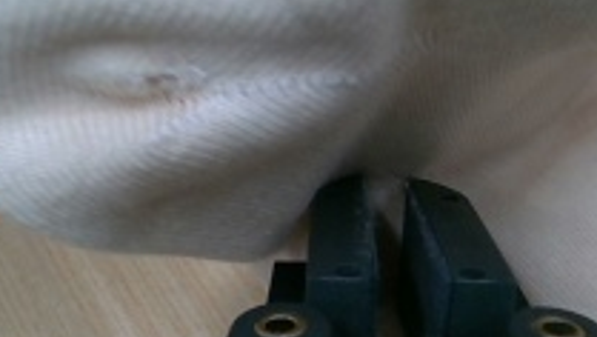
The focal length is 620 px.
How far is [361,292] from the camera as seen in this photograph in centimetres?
7.1

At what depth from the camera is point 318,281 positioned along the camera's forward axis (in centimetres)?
7.2

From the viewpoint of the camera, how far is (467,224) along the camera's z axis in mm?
84

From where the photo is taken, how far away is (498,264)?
0.07 m

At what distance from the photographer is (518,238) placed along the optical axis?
112mm

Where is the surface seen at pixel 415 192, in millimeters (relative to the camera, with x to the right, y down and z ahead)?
(18, 4, 94)

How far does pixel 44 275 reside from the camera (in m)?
0.12

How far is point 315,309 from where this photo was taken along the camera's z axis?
0.230 feet

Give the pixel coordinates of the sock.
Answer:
(201, 84)

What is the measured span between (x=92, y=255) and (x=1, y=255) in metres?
0.02

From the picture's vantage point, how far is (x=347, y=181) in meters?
0.10

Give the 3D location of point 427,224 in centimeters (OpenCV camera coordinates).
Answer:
(1.8, 0.8, 8.3)
